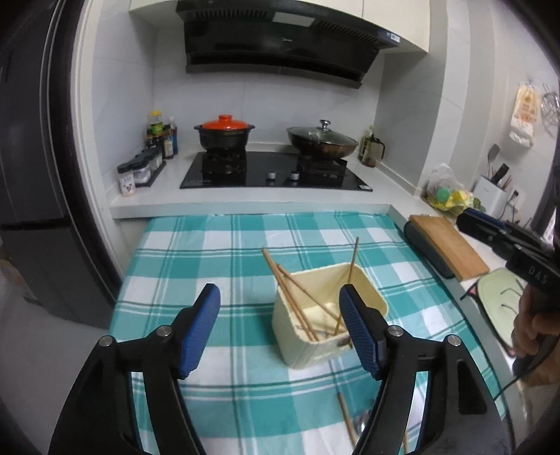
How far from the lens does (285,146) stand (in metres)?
1.120

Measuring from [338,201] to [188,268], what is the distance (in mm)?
519

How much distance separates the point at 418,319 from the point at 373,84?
122.0 cm

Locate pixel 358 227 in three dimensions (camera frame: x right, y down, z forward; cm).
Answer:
(26.9, -1.5, 69.5)

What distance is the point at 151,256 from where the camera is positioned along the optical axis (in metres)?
0.491

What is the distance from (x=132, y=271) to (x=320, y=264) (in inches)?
18.81

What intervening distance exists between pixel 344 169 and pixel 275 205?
423 millimetres

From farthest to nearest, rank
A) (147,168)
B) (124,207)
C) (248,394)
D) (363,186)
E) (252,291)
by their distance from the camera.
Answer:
(363,186) → (147,168) → (124,207) → (252,291) → (248,394)

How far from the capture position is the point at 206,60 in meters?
0.696

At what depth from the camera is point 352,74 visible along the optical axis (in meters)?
0.833

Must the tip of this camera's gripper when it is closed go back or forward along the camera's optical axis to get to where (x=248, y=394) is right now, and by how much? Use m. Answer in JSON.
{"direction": "forward", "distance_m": 0.144}

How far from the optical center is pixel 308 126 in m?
1.083

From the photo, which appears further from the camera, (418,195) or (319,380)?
(418,195)

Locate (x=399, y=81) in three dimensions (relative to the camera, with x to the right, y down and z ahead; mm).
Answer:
(638, -795, 801)

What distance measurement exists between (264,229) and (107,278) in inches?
26.08

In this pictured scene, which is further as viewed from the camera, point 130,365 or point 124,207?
point 124,207

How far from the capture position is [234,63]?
2.439 feet

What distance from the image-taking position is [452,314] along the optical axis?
413 millimetres

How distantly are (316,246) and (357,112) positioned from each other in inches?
36.87

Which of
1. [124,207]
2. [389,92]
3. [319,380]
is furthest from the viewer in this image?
[389,92]

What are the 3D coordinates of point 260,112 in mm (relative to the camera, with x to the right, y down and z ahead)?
(-90, -616, 999)

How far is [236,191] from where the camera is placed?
0.692m

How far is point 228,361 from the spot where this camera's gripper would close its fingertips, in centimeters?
28.0

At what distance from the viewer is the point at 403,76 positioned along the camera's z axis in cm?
75.9

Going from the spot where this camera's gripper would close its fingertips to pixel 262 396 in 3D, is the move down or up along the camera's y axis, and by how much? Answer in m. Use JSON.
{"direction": "down", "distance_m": 0.231}

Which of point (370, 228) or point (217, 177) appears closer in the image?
point (370, 228)

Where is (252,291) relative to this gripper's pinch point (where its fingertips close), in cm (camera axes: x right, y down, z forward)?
(-5.5, 9.4, 32.2)
